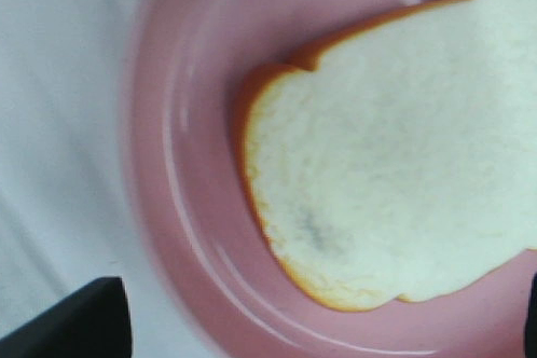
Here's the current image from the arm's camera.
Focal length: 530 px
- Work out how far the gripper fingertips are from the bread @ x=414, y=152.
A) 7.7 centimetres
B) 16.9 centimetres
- A) 7.7 centimetres
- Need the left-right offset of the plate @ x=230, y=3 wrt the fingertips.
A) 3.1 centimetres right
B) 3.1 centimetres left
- B) 3.1 centimetres left
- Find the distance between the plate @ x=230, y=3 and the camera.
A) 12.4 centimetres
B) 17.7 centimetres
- B) 17.7 centimetres
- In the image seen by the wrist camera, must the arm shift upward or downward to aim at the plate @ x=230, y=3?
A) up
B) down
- A) up
